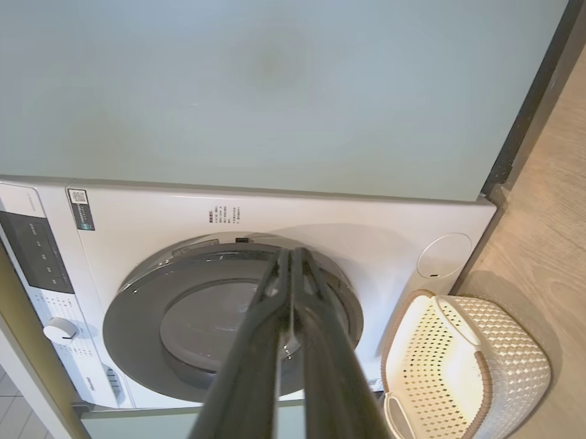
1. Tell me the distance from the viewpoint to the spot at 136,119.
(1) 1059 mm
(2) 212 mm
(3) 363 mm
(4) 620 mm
3
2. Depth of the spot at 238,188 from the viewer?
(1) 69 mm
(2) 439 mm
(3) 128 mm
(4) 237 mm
2
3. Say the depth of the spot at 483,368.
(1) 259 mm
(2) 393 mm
2
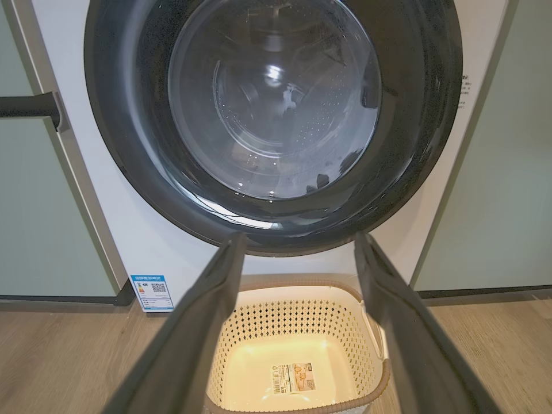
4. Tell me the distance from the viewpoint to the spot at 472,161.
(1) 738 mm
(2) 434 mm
2
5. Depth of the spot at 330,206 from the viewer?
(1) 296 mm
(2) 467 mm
2
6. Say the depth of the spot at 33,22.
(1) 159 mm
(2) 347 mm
2
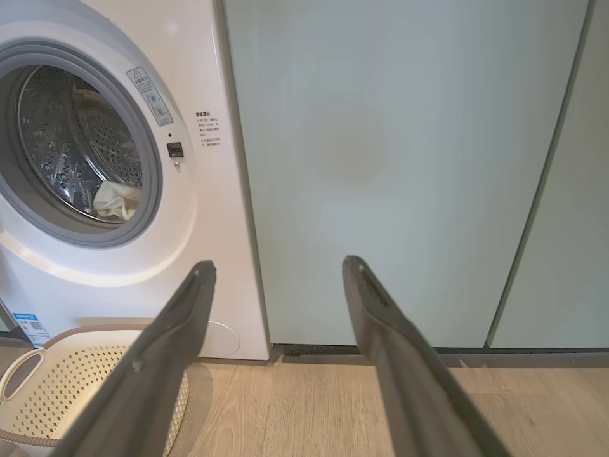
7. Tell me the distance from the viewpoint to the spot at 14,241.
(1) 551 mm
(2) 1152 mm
1
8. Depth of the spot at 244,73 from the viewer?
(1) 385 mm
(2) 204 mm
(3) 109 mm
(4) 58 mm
1
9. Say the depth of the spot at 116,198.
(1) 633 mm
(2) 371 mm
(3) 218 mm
1
